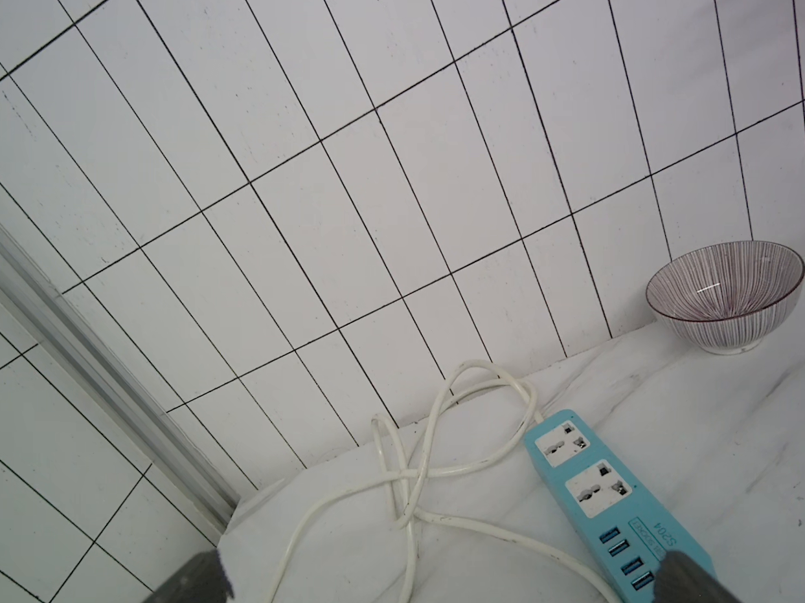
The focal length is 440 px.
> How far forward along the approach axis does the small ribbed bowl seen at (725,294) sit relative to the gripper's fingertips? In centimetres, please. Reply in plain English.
The gripper's remaining advance to be level with the small ribbed bowl seen at (725,294) is 29.3 cm.
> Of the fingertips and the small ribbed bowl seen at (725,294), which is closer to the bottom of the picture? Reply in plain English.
The fingertips are nearer the bottom of the picture than the small ribbed bowl seen at (725,294).
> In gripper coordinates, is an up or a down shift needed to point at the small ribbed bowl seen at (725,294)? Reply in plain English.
In the tool frame, the vertical direction toward the small ribbed bowl seen at (725,294) is down.
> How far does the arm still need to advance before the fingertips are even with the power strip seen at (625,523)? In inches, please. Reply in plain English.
In the pointing direction, the distance still to close between the jaws and the power strip seen at (625,523) is 4.6 in.
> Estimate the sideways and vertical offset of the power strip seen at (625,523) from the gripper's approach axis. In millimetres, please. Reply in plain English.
The alignment correction needed for the power strip seen at (625,523) in the gripper frame is 115 mm right and 126 mm down.
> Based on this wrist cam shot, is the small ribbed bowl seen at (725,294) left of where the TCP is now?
no
